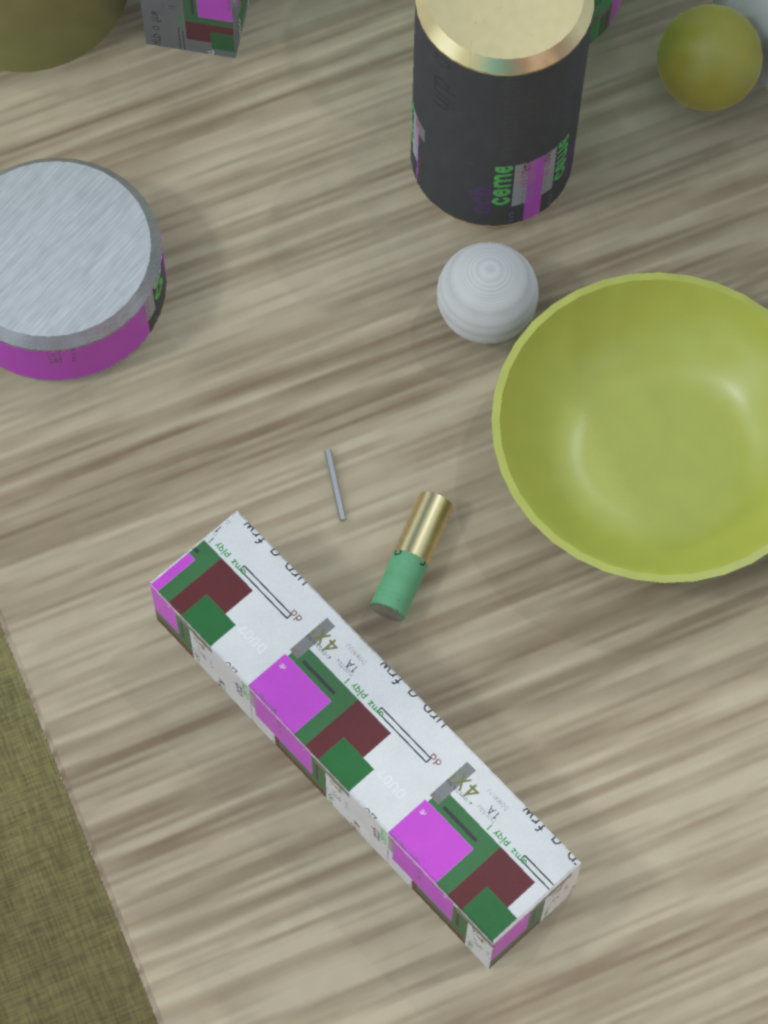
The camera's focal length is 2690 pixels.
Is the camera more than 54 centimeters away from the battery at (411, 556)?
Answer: Yes.
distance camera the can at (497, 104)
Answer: 99.8 centimeters.
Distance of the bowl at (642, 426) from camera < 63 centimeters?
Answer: No.
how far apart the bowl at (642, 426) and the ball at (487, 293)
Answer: 8.1 centimeters.
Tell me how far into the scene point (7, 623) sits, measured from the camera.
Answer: 102.1 centimeters.
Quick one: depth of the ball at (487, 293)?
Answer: 103.4 centimeters.
